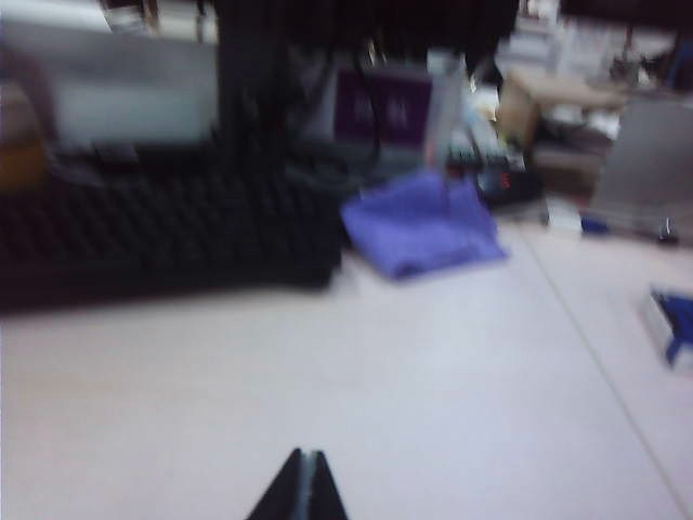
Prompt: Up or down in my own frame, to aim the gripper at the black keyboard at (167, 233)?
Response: down

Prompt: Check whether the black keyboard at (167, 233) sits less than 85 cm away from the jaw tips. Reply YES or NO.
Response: YES

